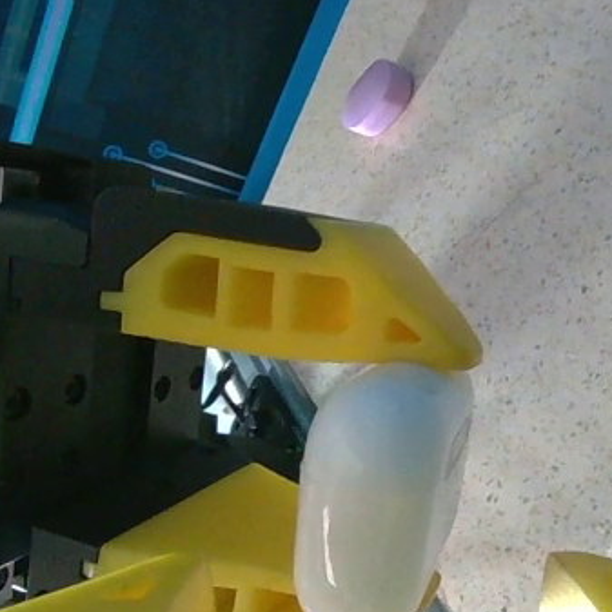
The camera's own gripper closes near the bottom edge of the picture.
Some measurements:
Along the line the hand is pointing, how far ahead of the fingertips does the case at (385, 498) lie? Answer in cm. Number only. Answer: 1.3
